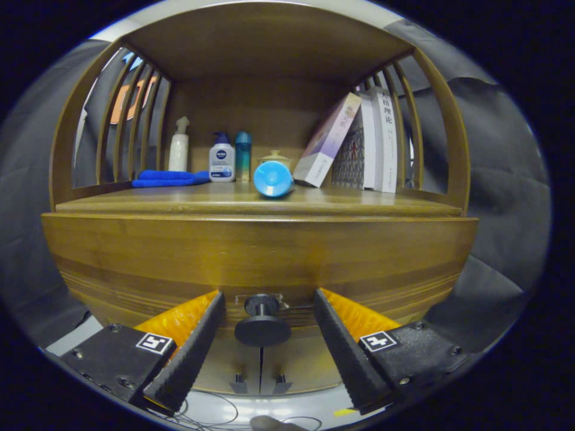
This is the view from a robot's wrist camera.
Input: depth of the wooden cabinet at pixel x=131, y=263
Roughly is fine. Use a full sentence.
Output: The z-distance from the camera to the wooden cabinet at pixel x=131, y=263 is 0.12 m.
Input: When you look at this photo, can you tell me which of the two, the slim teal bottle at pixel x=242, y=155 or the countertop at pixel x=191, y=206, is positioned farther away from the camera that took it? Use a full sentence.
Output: Of the slim teal bottle at pixel x=242, y=155 and the countertop at pixel x=191, y=206, the one sitting further away is the slim teal bottle.
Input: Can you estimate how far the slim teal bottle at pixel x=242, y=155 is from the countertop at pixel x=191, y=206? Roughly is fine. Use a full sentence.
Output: The vector from the countertop at pixel x=191, y=206 to the slim teal bottle at pixel x=242, y=155 has a length of 0.35 m.
